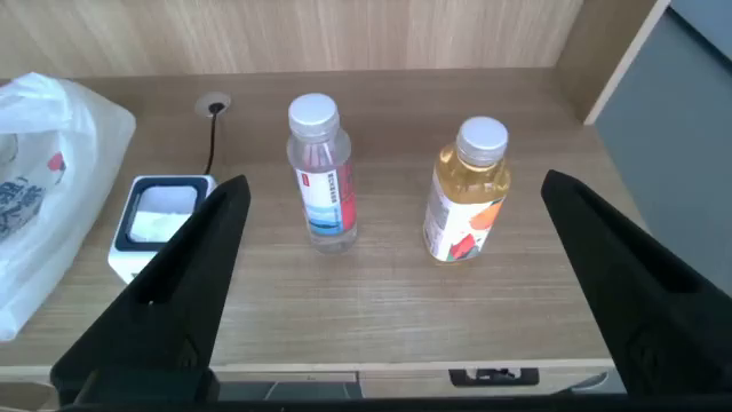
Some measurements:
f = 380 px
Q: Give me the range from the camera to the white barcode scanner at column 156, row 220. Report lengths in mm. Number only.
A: 397
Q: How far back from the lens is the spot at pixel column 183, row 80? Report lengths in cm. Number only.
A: 63.4
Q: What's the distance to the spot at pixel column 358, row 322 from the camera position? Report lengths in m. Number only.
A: 0.394
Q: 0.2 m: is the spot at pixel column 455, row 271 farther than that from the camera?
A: yes
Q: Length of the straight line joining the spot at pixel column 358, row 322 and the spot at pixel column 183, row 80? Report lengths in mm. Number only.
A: 513
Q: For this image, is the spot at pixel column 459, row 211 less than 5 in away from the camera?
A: no
